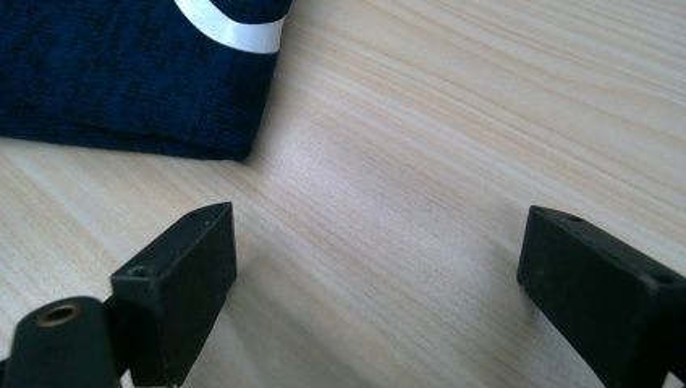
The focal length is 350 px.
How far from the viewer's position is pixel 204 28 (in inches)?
4.91

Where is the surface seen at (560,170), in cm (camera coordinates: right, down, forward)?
(7.8, -0.8, 12.5)

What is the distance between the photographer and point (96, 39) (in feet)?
0.42

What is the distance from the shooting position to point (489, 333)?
4.00 inches

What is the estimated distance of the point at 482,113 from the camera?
137mm

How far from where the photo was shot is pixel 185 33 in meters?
0.13

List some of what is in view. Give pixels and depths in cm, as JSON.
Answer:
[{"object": "dark blue knitted hat", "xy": [122, 73], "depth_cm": 12.5}, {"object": "pale wooden table", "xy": [452, 122], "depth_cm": 13.6}]

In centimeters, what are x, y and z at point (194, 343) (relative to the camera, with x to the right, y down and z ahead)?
(-2.9, 3.0, 7.0)

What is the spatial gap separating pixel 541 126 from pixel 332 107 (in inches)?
3.18

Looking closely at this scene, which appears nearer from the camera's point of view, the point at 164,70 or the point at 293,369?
the point at 293,369

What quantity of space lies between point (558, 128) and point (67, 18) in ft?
0.63

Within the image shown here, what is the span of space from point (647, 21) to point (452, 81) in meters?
0.10

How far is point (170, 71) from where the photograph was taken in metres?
0.12

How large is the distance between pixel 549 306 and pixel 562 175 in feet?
0.21

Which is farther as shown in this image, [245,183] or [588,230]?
[245,183]

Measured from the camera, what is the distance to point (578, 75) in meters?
0.15

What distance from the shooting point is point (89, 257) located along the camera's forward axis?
0.11 m
